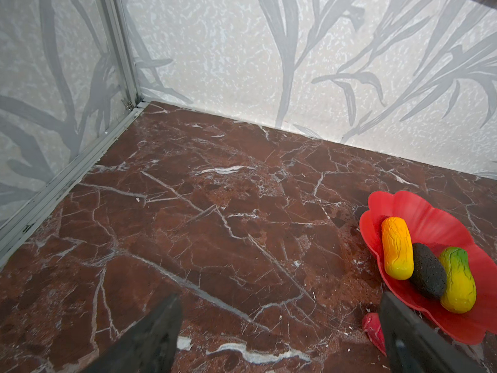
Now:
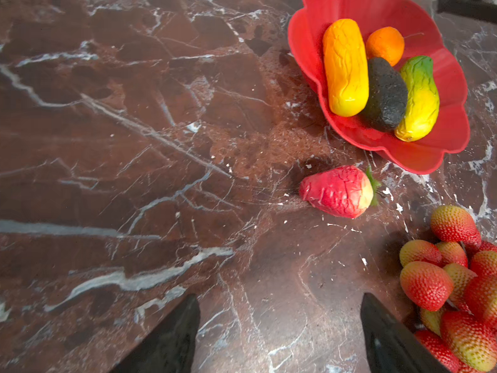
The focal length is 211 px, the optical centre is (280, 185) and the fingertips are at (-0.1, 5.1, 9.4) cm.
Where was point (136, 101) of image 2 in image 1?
[271, 242]
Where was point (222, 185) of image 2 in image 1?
[308, 306]
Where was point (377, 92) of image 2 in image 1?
[420, 267]
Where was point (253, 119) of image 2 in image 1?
[332, 266]
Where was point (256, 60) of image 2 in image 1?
[336, 230]
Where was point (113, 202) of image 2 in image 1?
[250, 297]
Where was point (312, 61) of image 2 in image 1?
[373, 238]
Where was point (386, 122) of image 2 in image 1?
[429, 292]
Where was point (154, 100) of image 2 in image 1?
[279, 243]
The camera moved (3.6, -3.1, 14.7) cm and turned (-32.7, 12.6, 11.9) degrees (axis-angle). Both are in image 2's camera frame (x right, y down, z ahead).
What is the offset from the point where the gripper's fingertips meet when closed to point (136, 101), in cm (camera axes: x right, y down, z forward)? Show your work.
Same point in image 1: (271, 242)
Lens distortion: small
Corrected for the turn = (271, 242) rotated by (32.7, -12.6, -11.9) degrees = (221, 124)
Disparity in x = 221 - 136 = 85 px
Pixels from centre = 221 - 280 = -59 px
Depth = (focal length · move right - pixels from centre · move ahead) / disparity = (211 · 3.6 - (-59) · 14.7) / 85 = (759.6 - (-867.3)) / 85 = 1626.9 / 85 = 19.1 cm
Right of the camera ≈ -13.0 cm
Down from the camera ≈ -7.1 cm
From the fingertips = (right, down, depth) - fingertips = (-13.0, -7.1, 19.1) - (-0.1, 5.1, 9.4) = (-12.9, -12.2, 9.7) cm
Would closing now pinch that exact spot? no
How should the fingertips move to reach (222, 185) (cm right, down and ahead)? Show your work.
Same point in image 1: (308, 306)
Lens distortion: small
Corrected for the turn = (308, 306) rotated by (32.7, -12.6, -11.9) degrees = (269, 172)
Disparity in x = 269 - 222 = 47 px
Pixels from centre = 269 - 280 = -11 px
Depth = (focal length · move right - pixels from centre · move ahead) / disparity = (211 · 3.6 - (-11) · 14.7) / 47 = (759.6 - (-161.7)) / 47 = 921.3 / 47 = 19.6 cm
Right of the camera = (x - centre x) · depth / focal length = (222 - 280) · 19.6 / 211 = -5.4 cm
Down from the camera = (y - centre y) · depth / focal length = (185 - 185) · 19.6 / 211 = 0.0 cm
From the fingertips = (right, down, depth) - fingertips = (-5.4, 0.0, 19.6) - (-0.1, 5.1, 9.4) = (-5.3, -5.1, 10.2) cm
Would closing now pinch that exact spot? no
